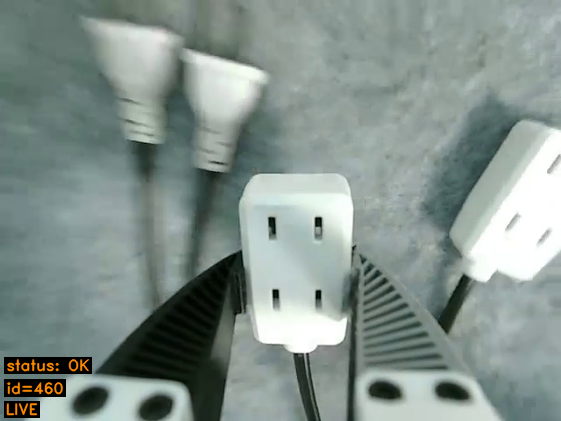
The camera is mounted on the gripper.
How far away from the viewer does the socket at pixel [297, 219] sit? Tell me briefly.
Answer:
I'd estimate 115 mm.
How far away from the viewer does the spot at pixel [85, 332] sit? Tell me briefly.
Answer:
Depth: 214 mm.
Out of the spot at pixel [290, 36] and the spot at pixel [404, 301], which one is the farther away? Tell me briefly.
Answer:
It would be the spot at pixel [290, 36].
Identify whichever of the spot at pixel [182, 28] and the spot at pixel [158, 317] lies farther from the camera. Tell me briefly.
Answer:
That's the spot at pixel [182, 28].
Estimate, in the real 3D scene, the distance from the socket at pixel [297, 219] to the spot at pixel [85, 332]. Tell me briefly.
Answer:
My estimate is 161 mm.
